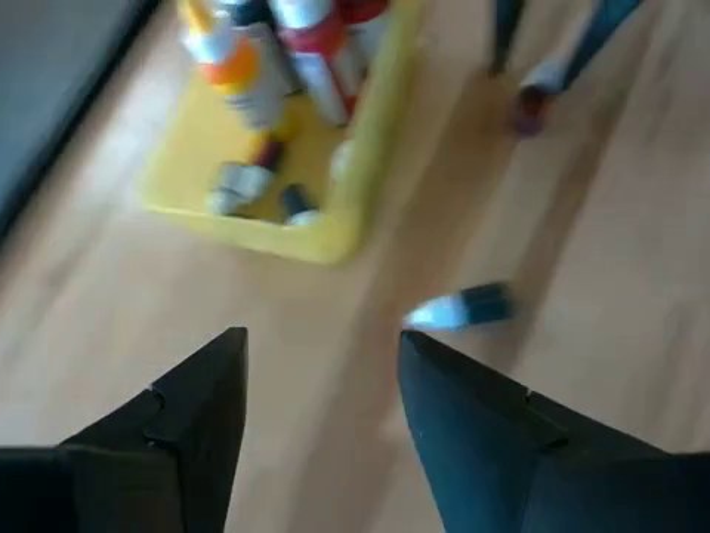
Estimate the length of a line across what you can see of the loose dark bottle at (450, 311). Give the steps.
Real size ~ 5.7 cm
Endpoints: (403, 322), (512, 298)
Size in pixels = sqrt((512 - 403)**2 + (322 - 298)**2) = 112 px
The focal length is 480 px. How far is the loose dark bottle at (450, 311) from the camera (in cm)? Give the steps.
Depth = focal length * real size / size in pixels = 480 * 5.7 / 112 = 24.4 cm
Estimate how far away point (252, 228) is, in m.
0.266
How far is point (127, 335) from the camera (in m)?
0.345
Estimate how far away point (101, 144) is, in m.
0.437
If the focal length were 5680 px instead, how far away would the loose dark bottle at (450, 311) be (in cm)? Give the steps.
Depth = focal length * real size / size in pixels = 5680 * 5.7 / 112 = 289.1 cm
